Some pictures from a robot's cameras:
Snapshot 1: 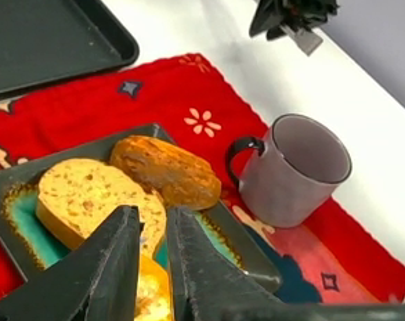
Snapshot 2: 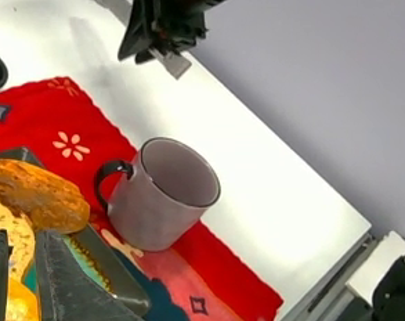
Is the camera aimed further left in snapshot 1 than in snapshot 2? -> Yes
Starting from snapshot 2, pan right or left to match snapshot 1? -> Left
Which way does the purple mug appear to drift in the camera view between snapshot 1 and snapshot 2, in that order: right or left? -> Left
